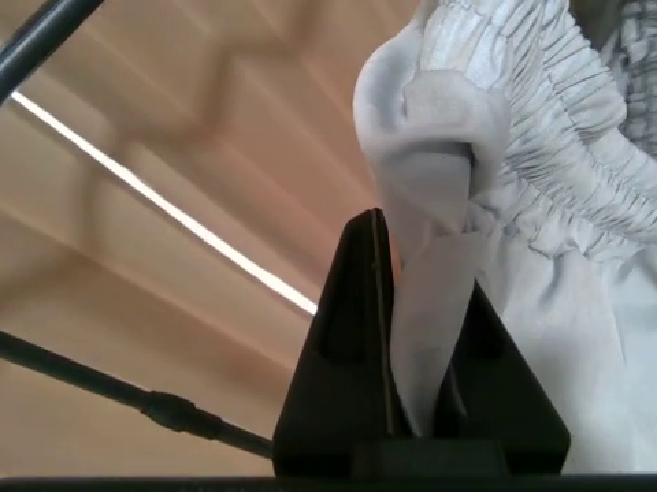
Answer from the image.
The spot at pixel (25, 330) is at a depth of 53.1 centimeters.
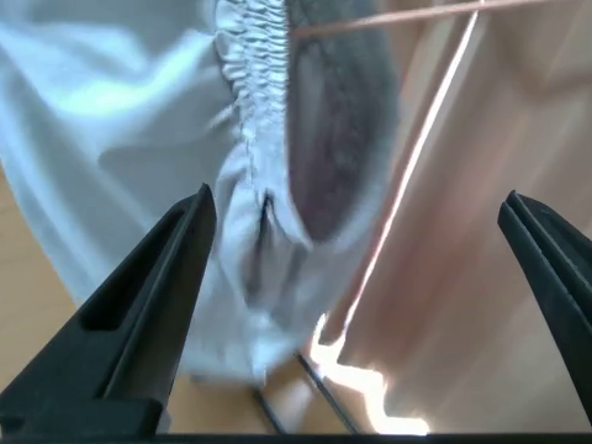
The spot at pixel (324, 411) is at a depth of 110.0 centimeters.
